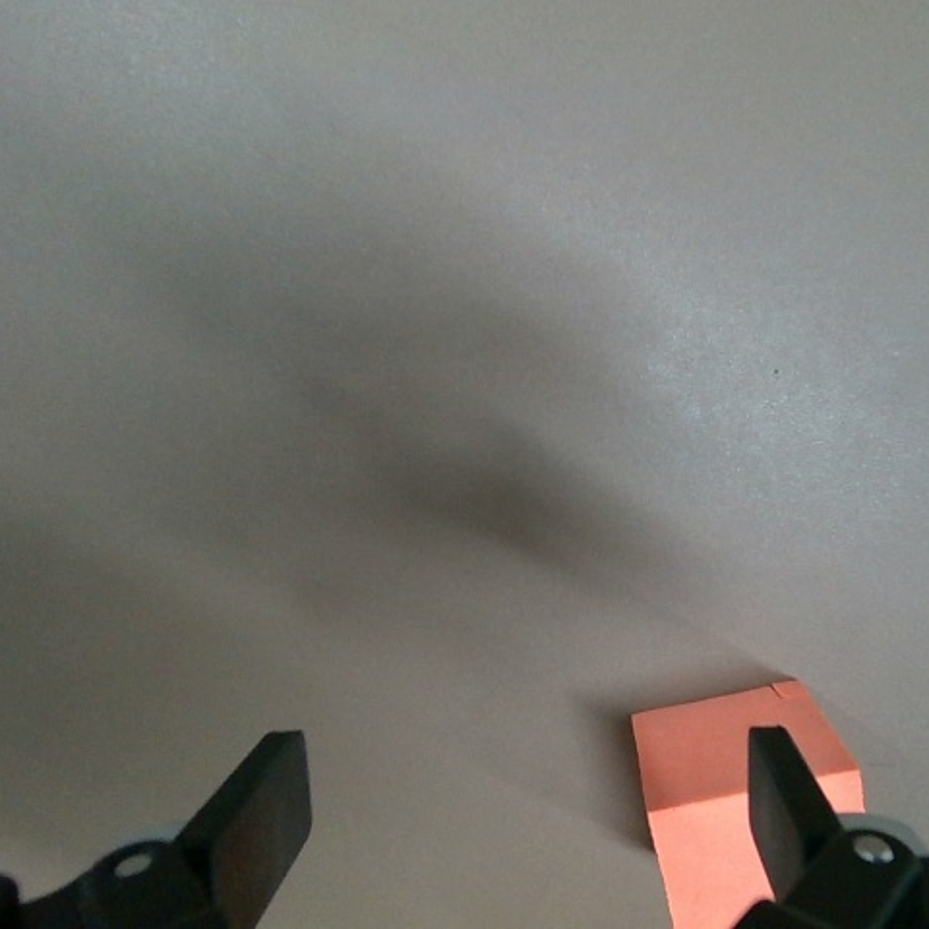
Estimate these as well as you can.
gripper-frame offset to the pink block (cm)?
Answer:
right by 4.9 / down by 3.8 / forward by 7.3
